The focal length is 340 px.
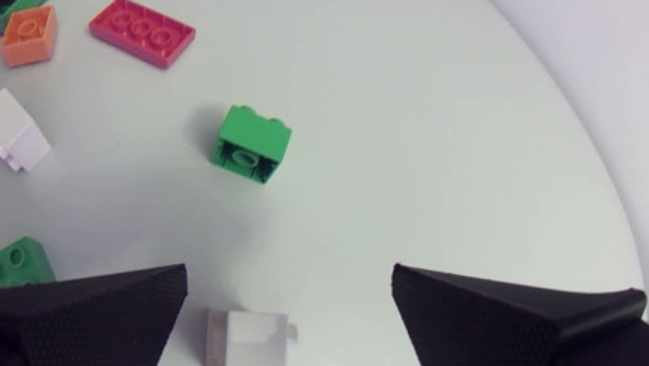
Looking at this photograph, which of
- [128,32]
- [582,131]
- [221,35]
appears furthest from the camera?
[582,131]

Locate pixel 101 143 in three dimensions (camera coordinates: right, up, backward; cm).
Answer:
(-11.5, 2.1, -14.9)

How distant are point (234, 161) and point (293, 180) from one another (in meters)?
0.034

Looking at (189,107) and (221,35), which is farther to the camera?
(221,35)

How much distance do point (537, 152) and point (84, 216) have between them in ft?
1.292

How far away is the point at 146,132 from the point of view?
0.161 meters

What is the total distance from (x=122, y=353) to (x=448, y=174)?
0.230 m

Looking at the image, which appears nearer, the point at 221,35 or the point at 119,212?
the point at 119,212

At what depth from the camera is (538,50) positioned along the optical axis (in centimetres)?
43.7

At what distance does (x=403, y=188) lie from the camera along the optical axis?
21.8cm

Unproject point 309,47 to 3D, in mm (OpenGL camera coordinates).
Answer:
(-9, 96, -229)

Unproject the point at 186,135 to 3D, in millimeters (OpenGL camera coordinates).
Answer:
(-73, 25, -170)

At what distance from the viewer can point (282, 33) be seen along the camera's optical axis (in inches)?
8.82

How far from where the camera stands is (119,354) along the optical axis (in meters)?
0.063

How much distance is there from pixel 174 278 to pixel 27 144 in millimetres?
103

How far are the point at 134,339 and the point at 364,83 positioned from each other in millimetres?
215

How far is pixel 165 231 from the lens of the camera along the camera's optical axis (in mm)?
150

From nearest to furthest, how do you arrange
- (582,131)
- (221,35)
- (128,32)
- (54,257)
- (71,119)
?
(54,257) → (71,119) → (128,32) → (221,35) → (582,131)

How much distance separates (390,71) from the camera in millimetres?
255

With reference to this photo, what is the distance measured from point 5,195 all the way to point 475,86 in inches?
14.84

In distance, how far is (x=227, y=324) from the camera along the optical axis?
0.299 ft

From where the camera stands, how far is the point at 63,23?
0.158m
